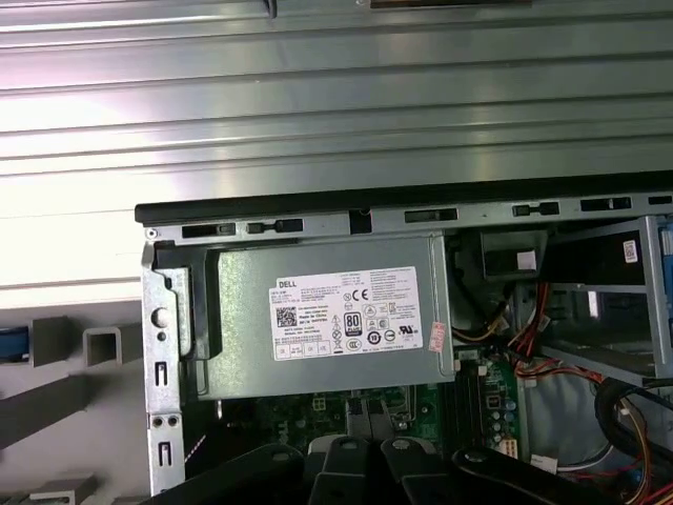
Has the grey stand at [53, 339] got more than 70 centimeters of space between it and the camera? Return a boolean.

False

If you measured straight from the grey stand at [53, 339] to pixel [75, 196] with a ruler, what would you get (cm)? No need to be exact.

13

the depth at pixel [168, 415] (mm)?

197

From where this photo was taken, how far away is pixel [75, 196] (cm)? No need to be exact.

38

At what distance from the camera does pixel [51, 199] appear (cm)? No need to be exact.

38

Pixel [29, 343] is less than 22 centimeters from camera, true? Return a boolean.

False

